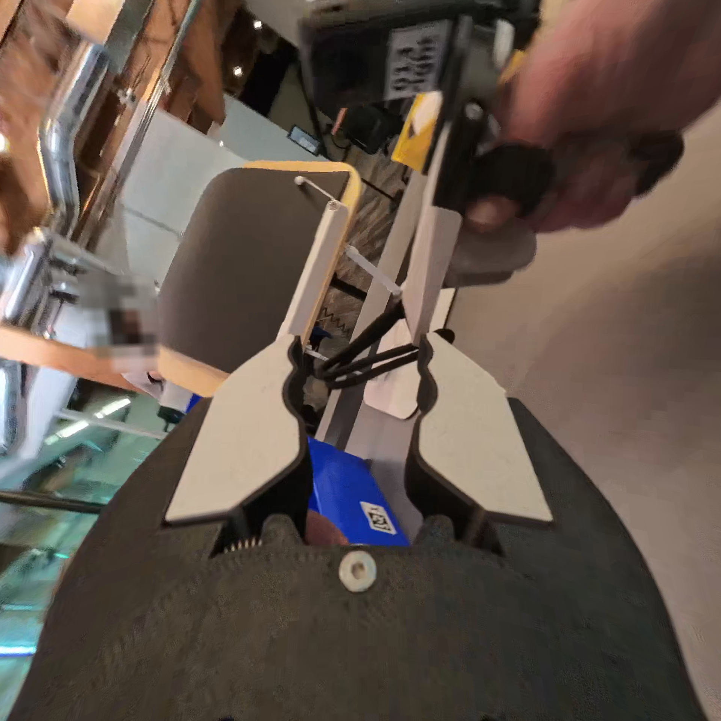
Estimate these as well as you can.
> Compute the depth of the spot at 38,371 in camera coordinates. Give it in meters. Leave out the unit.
3.14
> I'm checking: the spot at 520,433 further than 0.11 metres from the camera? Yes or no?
no
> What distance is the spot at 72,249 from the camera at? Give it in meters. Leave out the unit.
2.67
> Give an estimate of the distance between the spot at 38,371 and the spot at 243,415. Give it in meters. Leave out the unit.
4.48
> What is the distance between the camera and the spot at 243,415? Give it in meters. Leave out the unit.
0.08
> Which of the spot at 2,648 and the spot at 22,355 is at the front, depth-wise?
spot at 22,355
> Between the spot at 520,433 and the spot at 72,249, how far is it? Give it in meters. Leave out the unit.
3.78
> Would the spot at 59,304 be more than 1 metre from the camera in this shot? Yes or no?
yes
